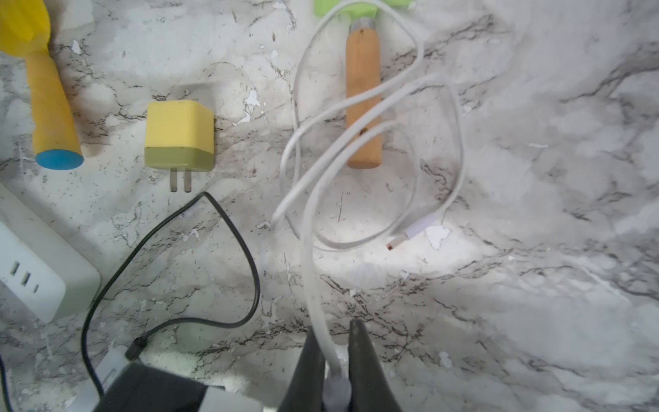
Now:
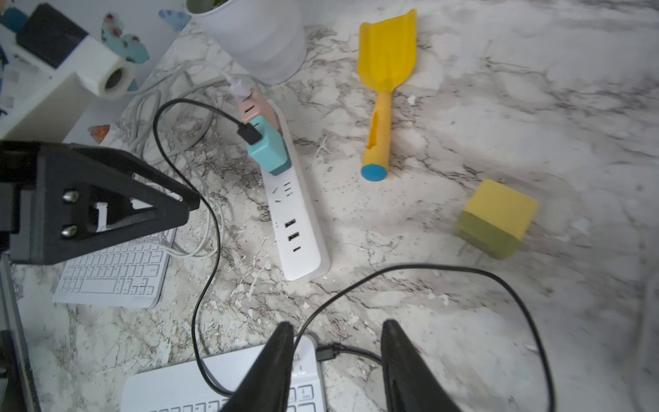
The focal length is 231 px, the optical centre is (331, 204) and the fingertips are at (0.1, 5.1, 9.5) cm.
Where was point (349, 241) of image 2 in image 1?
[103, 240]
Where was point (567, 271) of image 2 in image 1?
[258, 146]
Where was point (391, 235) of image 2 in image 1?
[131, 208]
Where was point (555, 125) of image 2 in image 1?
[200, 7]
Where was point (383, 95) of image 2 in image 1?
[28, 60]
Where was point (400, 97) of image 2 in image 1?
[64, 51]
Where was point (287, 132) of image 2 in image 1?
out of view
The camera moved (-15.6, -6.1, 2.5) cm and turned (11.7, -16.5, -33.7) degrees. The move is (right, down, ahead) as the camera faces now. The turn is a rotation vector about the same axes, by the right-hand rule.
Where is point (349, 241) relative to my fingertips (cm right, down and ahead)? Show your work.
In image 1: (103, 240)
Lens distortion: small
With the camera's turn undone = (103, 240) rotated by (-11.7, 16.5, 33.7) degrees = (208, 183)
Shift in x = 208 - 349 = -141 px
Pixels from centre = 208 - 331 = -123 px
Depth = (focal length · move right - pixels from centre · move ahead) / shift = (231 · (-15.6) - (-123) · 2.5) / (-141) = (-3603.6 - (-307.5)) / (-141) = -3296.1 / (-141) = 23.4 cm
Right of the camera ≈ 1.8 cm
Down from the camera ≈ 3.5 cm
From the fingertips = (right, down, depth) - fingertips = (1.8, 3.5, 23.4) - (0.1, 5.1, 9.5) = (1.7, -1.6, 13.9) cm
Between the fingers? no
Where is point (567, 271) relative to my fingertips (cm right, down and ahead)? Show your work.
In image 1: (258, 146)
Lens distortion: small
With the camera's turn undone = (258, 146) rotated by (-11.7, 16.5, 33.7) degrees = (353, 183)
Shift in x = 353 - 567 = -214 px
Pixels from centre = 353 - 331 = 22 px
Depth = (focal length · move right - pixels from centre · move ahead) / shift = (231 · (-15.6) - 22 · 2.5) / (-214) = (-3603.6 - 55) / (-214) = -3658.6 / (-214) = 17.1 cm
Right of the camera ≈ 17.6 cm
Down from the camera ≈ 4.7 cm
From the fingertips = (right, down, depth) - fingertips = (17.6, 4.7, 17.1) - (0.1, 5.1, 9.5) = (17.5, -0.4, 7.6) cm
Between the fingers? no
